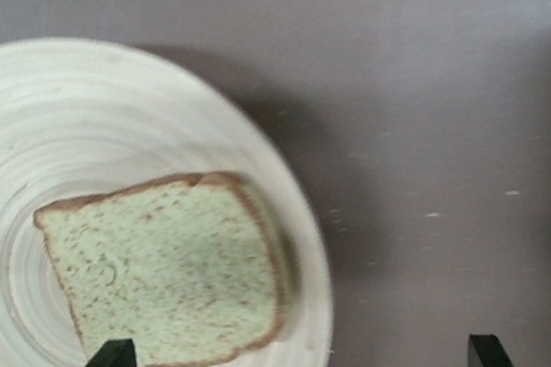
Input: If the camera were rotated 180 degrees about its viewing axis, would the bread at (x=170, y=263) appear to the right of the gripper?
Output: yes
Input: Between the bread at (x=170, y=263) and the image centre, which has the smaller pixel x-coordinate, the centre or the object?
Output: the object
